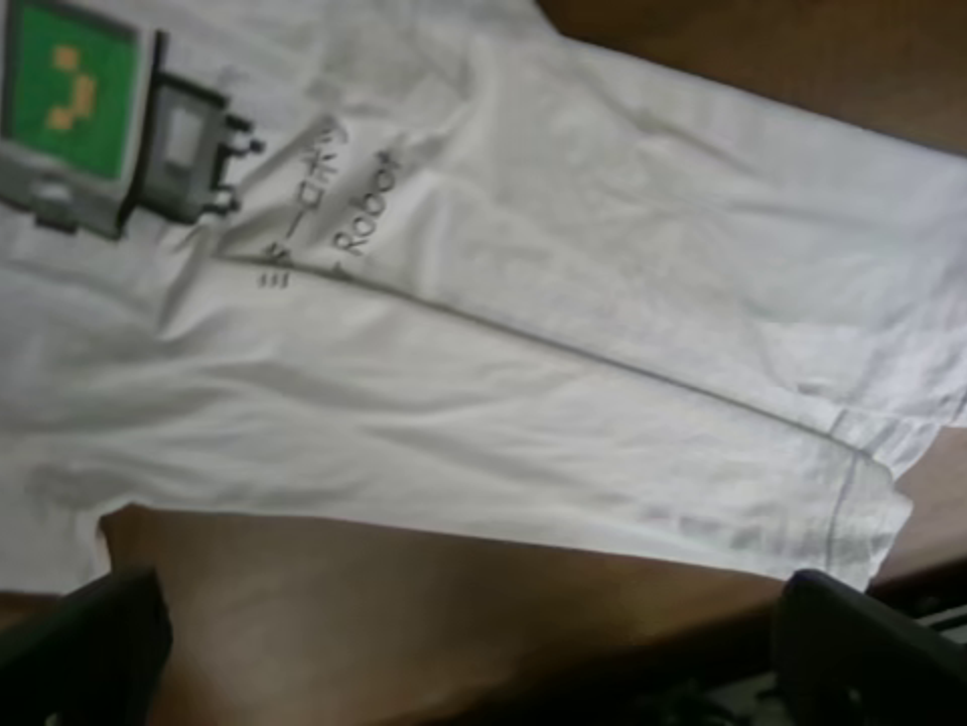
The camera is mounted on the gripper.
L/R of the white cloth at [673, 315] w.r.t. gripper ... Right
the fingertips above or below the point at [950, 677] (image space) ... Above
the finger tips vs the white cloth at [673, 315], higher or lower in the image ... Lower
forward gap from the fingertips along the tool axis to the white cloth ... 21.9 centimetres
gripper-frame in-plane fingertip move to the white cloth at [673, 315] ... Right by 9.5 centimetres, down by 3.8 centimetres
